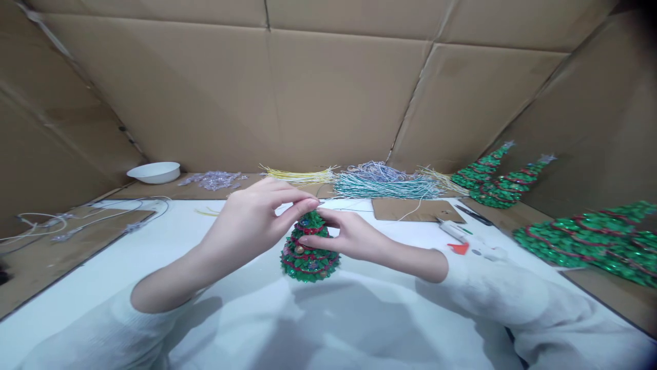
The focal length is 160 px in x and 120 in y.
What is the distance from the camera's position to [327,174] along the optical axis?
0.55 meters

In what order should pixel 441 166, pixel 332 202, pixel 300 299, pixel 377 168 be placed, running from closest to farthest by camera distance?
pixel 300 299
pixel 332 202
pixel 377 168
pixel 441 166

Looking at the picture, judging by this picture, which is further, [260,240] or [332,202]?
[332,202]

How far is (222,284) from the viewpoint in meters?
0.25

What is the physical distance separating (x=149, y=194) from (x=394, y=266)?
625mm

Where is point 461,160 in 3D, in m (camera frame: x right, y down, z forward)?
(0.501, -0.129, 0.596)

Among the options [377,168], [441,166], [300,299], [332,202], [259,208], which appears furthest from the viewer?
[441,166]

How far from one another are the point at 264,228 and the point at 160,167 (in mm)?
596

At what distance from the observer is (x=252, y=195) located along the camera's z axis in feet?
0.44

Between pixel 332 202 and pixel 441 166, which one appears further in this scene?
pixel 441 166

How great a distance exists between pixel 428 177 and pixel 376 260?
0.50 m

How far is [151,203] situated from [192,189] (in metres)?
0.09

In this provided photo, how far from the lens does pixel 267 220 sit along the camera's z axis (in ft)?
0.43

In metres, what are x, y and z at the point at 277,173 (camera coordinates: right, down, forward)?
(-0.166, -0.055, 0.535)

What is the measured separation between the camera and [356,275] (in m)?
0.27

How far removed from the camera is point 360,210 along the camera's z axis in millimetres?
414

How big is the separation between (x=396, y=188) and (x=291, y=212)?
394 millimetres

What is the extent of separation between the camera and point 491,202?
1.453 feet

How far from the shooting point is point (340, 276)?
0.874ft

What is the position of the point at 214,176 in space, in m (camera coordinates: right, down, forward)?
(-0.363, -0.042, 0.520)

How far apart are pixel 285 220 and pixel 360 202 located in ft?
1.05

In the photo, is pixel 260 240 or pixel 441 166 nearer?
pixel 260 240

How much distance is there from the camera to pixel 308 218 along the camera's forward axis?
0.19m
